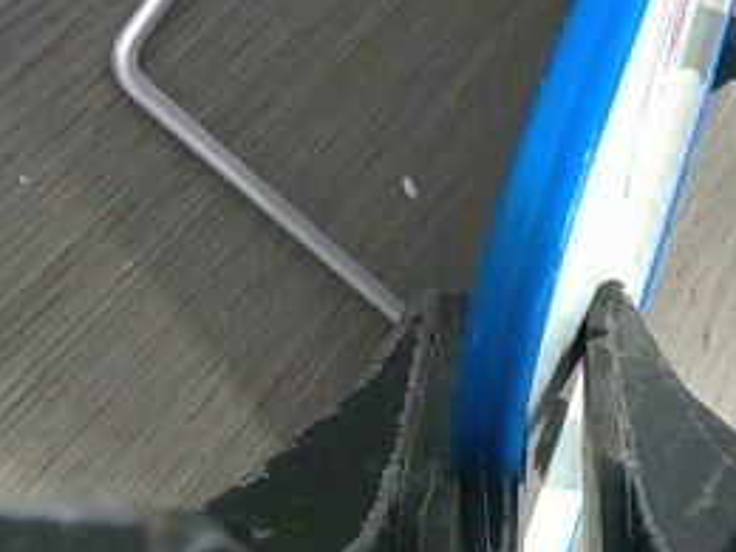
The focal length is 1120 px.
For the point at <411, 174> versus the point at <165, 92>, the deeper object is the point at <411, 174>.
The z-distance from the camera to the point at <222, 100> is 24.0 centimeters.
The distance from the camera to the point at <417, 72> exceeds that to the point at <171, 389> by 4.8 centimeters.
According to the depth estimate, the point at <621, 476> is 8.4 centimeters from the camera.
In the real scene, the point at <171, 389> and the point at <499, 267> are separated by 14.0 centimeters, point to point.
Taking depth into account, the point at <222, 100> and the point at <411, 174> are 5.6 centimeters apart.
